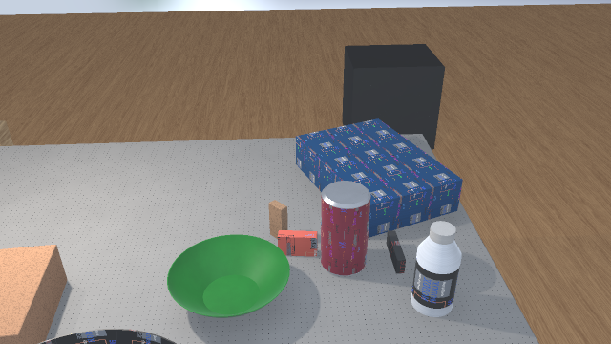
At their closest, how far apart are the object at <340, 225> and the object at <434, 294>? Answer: 77 mm
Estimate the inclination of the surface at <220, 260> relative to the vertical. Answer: 48°
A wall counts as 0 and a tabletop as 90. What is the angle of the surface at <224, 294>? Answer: 90°
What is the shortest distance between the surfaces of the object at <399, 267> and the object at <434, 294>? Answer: 35 mm
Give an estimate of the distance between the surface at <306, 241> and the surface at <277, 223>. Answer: 61 mm
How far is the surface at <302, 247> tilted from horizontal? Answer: 90°
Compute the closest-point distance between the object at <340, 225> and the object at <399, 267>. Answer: 38 mm
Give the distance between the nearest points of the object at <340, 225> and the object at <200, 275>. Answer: 55 mm
